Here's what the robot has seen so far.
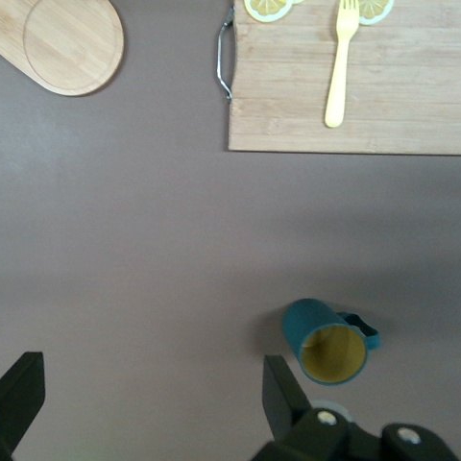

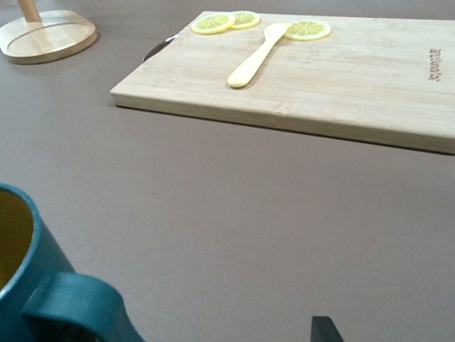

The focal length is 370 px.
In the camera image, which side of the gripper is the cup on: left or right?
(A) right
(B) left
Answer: B
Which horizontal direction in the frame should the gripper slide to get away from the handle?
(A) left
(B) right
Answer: B
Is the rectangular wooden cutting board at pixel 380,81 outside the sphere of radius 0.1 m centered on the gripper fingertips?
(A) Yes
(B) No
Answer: A
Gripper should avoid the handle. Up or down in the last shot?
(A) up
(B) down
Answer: B
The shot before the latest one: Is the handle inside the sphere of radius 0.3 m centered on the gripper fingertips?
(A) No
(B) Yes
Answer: A
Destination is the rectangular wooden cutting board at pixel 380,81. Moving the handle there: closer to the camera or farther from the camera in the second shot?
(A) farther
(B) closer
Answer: A
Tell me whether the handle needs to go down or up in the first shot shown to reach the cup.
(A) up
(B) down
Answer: B
